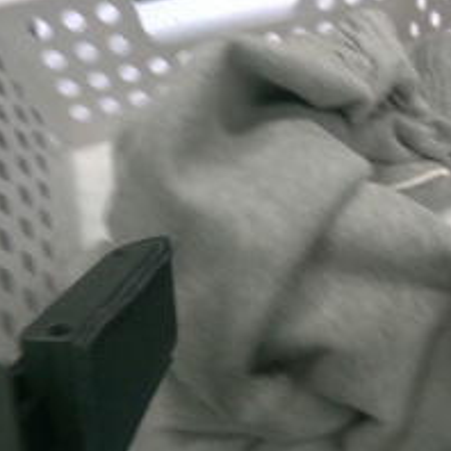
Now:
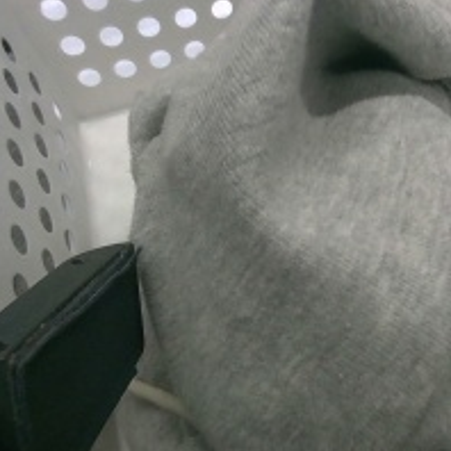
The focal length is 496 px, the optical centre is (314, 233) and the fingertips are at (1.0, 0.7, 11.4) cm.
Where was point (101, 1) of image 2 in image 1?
[92, 54]
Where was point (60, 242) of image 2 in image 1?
[58, 238]
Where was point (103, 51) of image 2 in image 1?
[93, 92]
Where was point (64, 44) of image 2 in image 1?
[61, 87]
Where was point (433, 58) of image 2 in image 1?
[320, 94]
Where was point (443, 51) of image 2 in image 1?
[325, 89]
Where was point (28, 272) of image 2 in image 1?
[36, 254]
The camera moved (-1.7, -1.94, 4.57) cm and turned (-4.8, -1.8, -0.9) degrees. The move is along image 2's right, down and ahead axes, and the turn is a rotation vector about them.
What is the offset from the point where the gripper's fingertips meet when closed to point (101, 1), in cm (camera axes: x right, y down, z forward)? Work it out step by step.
Match in image 1: (92, 54)
Lens distortion: small
Corrected for the turn = (92, 54) rotated by (4.8, 1.8, 0.9) degrees = (106, 5)
Shift in x = 106 - 101 = 5 px, too small to triangulate
Depth ≈ 17.8 cm
Right of the camera = (x - centre x) × depth / focal length = (101 - 314) × 17.8 / 496 = -7.6 cm
Down from the camera = (y - centre y) × depth / focal length = (1 - 233) × 17.8 / 496 = -8.3 cm
From the fingertips = (right, down, depth) - fingertips = (-7.6, -8.3, 17.8) - (1.0, 0.7, 11.4) = (-8.6, -9.0, 6.4) cm
Between the fingers? no
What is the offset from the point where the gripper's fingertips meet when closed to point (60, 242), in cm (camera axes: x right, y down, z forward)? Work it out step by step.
Match in image 1: (58, 238)
Lens distortion: small
Corrected for the turn = (58, 238) rotated by (4.8, 1.8, 0.9) degrees = (77, 193)
Shift in y = 193 - 242 = -49 px
Pixels from centre = 193 - 233 = -40 px
Depth = (focal length × move down - pixels from centre × move ahead) / shift = (496 × (-1.94) - (-40) × 4.57) / (-49) = (-962.24 - (-182.8)) / (-49) = -779.44 / (-49) = 15.9 cm
Right of the camera = (x - centre x) × depth / focal length = (60 - 314) × 15.9 / 496 = -8.1 cm
Down from the camera = (y - centre y) × depth / focal length = (242 - 233) × 15.9 / 496 = 0.3 cm
From the fingertips = (right, down, depth) - fingertips = (-8.1, 0.3, 15.9) - (1.0, 0.7, 11.4) = (-9.1, -0.4, 4.5) cm
Between the fingers? no
